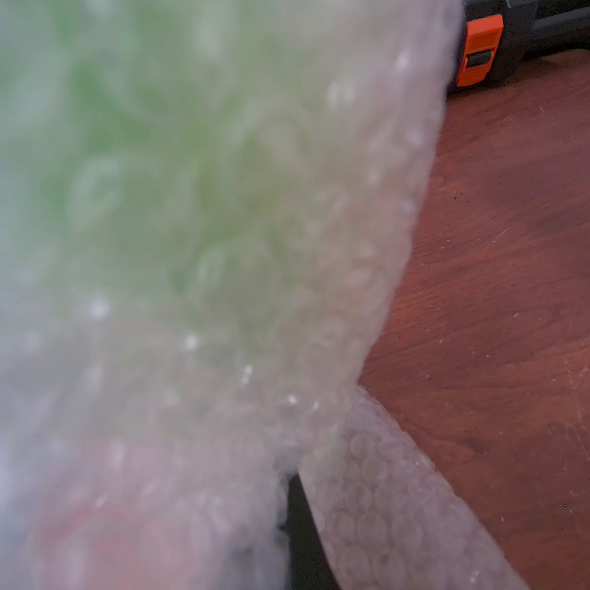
- Do you need to move left to be aligned with the black tool case at column 536, row 30? True or false?
- False
- How far does the hand have to reach forward to get level with the black tool case at column 536, row 30? Answer in centimeters.
- 31.6 cm
- how far up or down should you move the gripper, in its own frame, to line up on the black tool case at column 536, row 30? Answer in centimeters.
- 15.2 cm up
